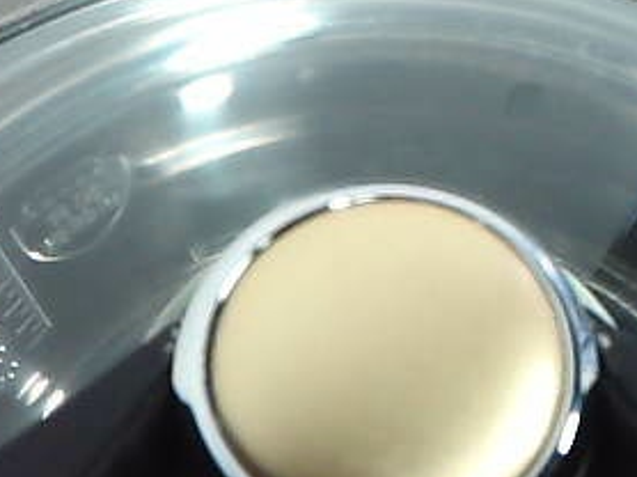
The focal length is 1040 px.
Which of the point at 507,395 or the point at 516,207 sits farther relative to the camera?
the point at 516,207

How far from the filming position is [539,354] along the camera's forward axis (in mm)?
98

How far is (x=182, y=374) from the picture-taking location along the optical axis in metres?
0.110

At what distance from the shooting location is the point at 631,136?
0.199 m

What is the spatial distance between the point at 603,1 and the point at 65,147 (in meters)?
0.108

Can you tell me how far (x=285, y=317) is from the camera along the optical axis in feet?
0.335

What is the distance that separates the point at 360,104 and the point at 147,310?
0.192ft

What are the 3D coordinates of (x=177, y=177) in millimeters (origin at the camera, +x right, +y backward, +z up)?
(-28, -209, 12)

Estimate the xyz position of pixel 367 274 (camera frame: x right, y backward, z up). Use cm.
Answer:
(0.5, -10.3, -0.3)

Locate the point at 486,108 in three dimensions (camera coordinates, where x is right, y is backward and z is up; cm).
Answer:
(3.4, -20.6, 2.6)

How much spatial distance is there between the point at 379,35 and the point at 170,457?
0.379ft

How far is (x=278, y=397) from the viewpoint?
0.099 meters

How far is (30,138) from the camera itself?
20.0 centimetres

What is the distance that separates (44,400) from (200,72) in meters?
0.069

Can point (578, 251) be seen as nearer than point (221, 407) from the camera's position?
No

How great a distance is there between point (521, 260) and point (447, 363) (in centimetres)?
1.3

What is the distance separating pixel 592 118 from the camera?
0.201 m

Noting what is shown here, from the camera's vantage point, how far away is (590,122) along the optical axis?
0.202 m

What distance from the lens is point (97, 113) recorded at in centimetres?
20.3

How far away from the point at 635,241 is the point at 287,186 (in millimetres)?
71
